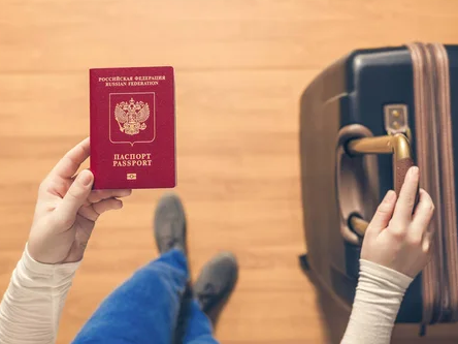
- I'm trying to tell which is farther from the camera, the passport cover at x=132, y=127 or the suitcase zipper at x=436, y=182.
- the suitcase zipper
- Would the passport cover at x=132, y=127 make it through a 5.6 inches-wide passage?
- yes
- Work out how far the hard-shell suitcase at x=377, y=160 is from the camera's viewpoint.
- about 99.4 centimeters
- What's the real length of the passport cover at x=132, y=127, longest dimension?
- about 13.9 centimeters
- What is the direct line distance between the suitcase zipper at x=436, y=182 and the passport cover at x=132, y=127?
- about 42.8 centimeters
